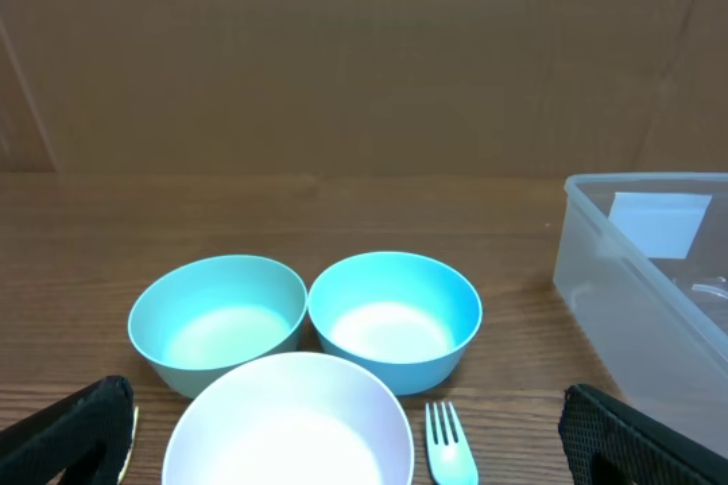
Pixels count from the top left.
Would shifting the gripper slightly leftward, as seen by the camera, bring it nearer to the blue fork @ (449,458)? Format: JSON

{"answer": "no"}

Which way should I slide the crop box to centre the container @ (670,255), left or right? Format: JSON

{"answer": "right"}

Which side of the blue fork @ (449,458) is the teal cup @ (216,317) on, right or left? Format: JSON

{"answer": "left"}

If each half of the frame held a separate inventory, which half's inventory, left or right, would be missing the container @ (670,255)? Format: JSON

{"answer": "left"}

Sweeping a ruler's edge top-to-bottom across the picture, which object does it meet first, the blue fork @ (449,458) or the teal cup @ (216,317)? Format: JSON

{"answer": "the teal cup"}

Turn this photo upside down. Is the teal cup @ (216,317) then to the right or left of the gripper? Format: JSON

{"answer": "right"}

